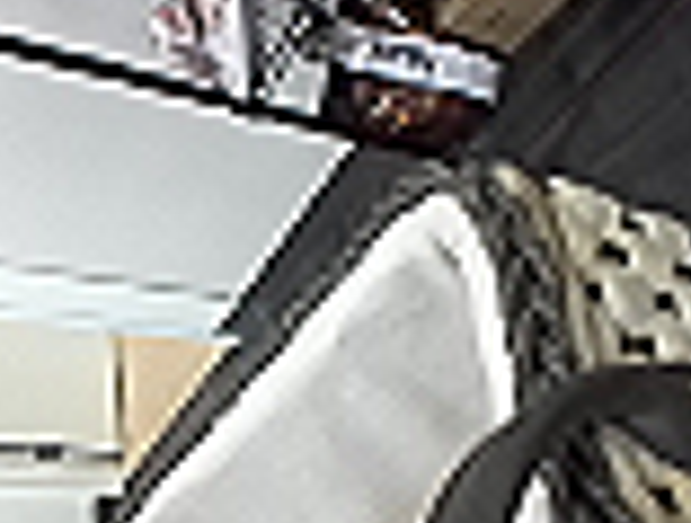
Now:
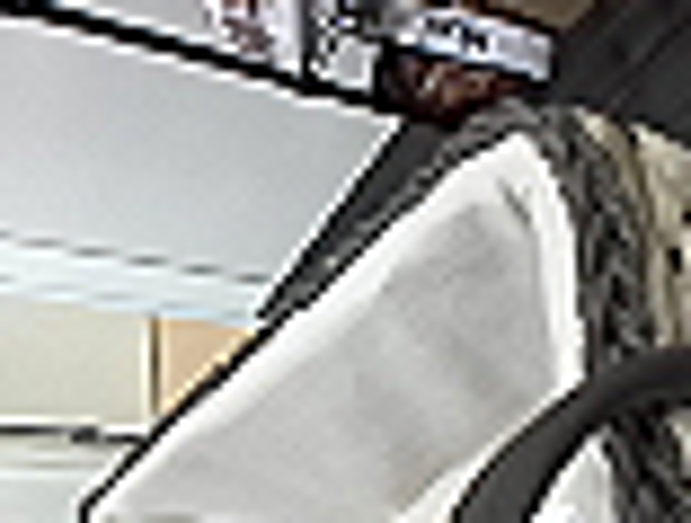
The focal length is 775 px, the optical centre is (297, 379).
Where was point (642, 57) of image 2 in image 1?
[589, 76]
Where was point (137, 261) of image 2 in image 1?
[96, 280]
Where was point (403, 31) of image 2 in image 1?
[351, 56]
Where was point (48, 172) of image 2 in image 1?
[2, 194]
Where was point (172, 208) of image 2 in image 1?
[130, 227]
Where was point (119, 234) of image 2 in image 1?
[77, 255]
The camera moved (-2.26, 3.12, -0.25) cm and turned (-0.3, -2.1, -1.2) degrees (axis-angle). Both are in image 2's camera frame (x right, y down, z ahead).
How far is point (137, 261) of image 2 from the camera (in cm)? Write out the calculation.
Match in image 1: (96, 280)
Lens distortion: small
Without the rotation = (96, 280) rotated by (0.3, 2.1, 1.2) degrees = (128, 273)
Disparity in y = 273 - 261 = 12 px
Pixels from centre = 273 - 379 = -106 px
Depth = (focal length × move down - pixels from centre × move ahead) / disparity = (775 × 3.12 - (-106) × (-0.25)) / 12 = (2418 - 26.5) / 12 = 2391.5 / 12 = 199.3 cm
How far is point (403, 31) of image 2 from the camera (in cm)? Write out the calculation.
Match in image 1: (351, 56)
Lens distortion: small
Without the rotation = (351, 56) rotated by (0.3, 2.1, 1.2) degrees = (387, 52)
Disparity in y = 52 - 31 = 21 px
Pixels from centre = 52 - 379 = -327 px
Depth = (focal length × move down - pixels from centre × move ahead) / disparity = (775 × 3.12 - (-327) × (-0.25)) / 21 = (2418 - 81.75) / 21 = 2336.25 / 21 = 111.2 cm
